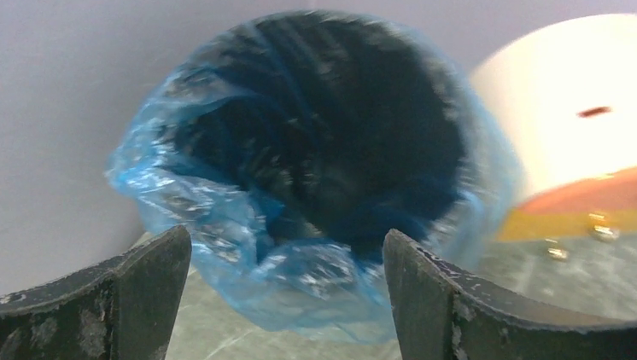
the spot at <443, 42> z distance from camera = 59.8 centimetres
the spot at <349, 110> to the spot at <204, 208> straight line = 21.3 centimetres
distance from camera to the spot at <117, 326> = 8.6 centimetres
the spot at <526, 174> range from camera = 34.3 centimetres
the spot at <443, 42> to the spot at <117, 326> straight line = 62.2 centimetres
